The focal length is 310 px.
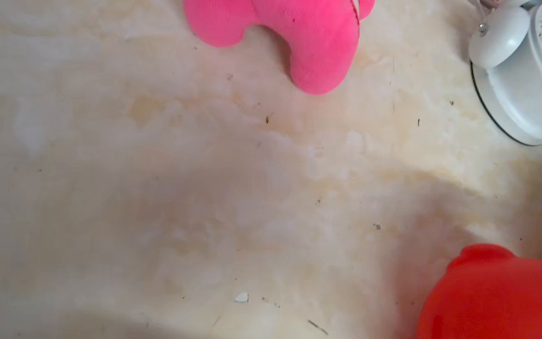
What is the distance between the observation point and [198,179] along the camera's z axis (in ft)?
0.58

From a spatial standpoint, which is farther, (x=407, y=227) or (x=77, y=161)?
(x=407, y=227)

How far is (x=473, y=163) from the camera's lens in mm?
253

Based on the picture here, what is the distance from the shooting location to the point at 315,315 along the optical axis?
0.17 m

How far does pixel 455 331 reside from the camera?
0.14 metres

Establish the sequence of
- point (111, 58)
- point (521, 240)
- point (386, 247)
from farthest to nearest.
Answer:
point (521, 240)
point (386, 247)
point (111, 58)

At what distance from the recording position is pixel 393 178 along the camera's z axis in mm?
220

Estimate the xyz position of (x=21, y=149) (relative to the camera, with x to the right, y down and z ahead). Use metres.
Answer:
(-0.115, -0.008, 0.155)

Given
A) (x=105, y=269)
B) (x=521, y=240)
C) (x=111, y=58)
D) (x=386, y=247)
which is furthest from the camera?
(x=521, y=240)

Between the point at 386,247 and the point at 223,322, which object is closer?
the point at 223,322

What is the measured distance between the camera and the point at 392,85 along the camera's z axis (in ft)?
0.81

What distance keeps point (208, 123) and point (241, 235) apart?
0.210 ft

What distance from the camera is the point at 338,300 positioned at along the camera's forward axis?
0.592 ft

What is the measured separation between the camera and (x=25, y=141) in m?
0.16

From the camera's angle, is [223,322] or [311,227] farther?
[311,227]

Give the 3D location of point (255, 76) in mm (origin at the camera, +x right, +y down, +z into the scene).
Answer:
(-9, -56, 207)

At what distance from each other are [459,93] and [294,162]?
0.602 feet

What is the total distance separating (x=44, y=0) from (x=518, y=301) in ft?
0.89

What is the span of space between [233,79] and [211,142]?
0.04m

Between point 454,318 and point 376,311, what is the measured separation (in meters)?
0.05

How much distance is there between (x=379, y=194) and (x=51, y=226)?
18.7 cm

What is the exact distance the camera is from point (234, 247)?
0.17 m

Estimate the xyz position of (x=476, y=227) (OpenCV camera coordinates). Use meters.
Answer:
(0.164, 0.043, 0.234)
